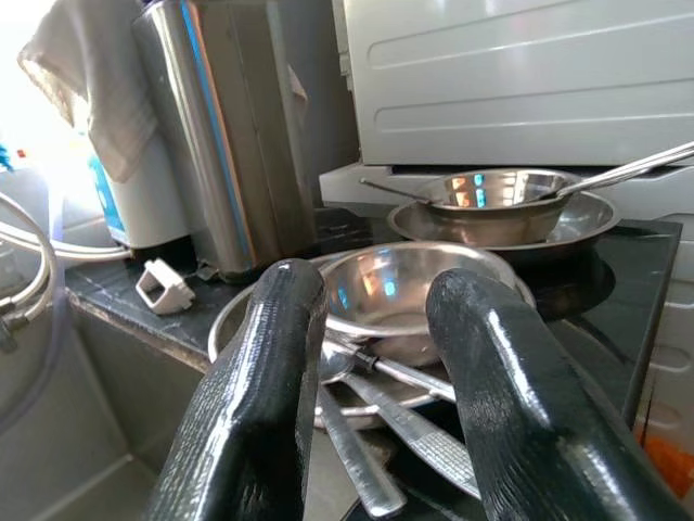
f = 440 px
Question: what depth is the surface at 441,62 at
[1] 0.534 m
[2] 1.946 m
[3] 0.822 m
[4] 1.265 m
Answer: [1] 0.534 m

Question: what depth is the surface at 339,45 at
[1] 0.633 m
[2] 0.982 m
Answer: [1] 0.633 m

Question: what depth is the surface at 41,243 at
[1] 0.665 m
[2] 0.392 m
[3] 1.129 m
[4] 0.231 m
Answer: [2] 0.392 m

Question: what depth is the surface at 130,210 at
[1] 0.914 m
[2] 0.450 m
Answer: [2] 0.450 m

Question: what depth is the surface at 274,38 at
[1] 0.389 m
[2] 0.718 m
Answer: [1] 0.389 m

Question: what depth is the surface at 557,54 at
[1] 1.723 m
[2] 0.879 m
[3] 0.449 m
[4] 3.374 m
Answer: [3] 0.449 m

